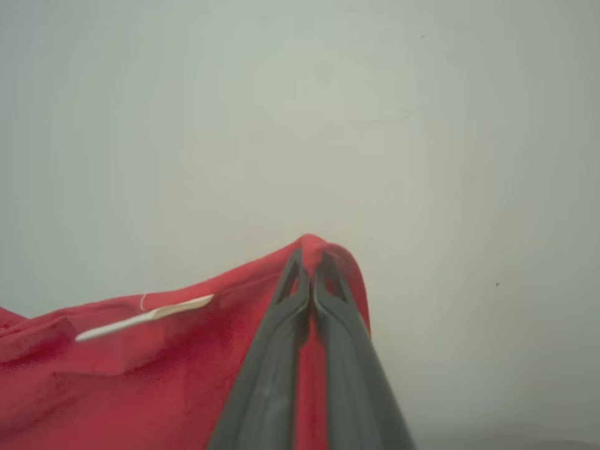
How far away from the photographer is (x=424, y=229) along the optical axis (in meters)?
0.464

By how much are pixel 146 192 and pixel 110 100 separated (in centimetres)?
16.6

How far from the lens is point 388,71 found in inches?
17.74

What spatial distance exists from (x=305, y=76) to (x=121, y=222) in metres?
0.414

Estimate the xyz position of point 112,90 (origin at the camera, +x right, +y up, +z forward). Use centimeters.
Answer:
(-31.8, 23.0, 55.6)

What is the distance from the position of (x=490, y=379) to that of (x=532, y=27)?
1.851 ft

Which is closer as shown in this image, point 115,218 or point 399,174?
point 399,174

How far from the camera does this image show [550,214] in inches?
15.97

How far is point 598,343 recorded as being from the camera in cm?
45.8

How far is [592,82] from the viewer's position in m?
0.369

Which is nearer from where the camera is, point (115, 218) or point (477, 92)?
point (477, 92)

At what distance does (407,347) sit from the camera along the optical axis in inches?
21.08

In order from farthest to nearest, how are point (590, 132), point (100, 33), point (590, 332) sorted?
point (100, 33), point (590, 332), point (590, 132)

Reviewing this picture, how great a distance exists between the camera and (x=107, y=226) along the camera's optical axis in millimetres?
589

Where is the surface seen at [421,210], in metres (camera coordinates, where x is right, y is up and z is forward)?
(0.188, 0.022, 0.458)

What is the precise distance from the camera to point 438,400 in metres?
0.532

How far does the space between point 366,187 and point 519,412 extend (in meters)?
0.508

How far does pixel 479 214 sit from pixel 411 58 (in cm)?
24.7

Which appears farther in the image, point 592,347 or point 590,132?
point 592,347

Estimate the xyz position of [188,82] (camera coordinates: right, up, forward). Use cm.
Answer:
(-17.9, 23.2, 52.6)

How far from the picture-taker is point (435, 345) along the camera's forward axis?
1.718ft

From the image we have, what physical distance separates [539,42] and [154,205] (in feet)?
2.093

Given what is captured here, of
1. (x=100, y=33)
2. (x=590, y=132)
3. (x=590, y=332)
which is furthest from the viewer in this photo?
(x=100, y=33)
